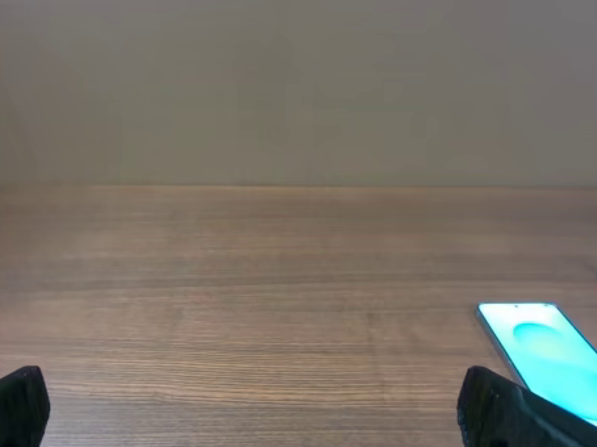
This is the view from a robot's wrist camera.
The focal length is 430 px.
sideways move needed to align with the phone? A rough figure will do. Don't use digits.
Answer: right twenty-two centimetres
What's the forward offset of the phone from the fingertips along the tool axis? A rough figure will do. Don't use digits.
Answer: seventeen centimetres
